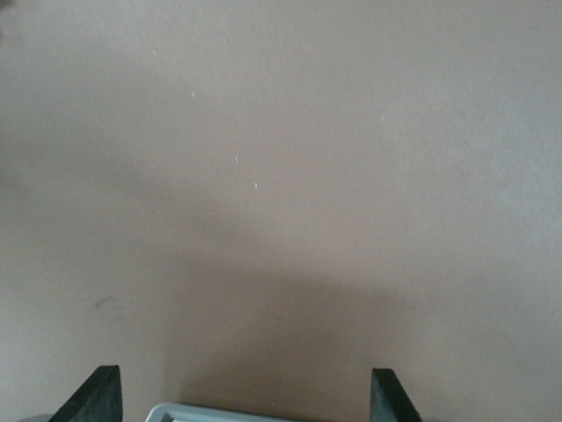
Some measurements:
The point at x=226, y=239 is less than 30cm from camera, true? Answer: No.
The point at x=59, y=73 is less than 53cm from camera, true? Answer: Yes.
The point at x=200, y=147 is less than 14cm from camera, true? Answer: No.
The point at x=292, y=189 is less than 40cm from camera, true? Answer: Yes.
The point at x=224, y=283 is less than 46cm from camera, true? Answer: Yes.
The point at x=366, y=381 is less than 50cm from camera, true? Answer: Yes.
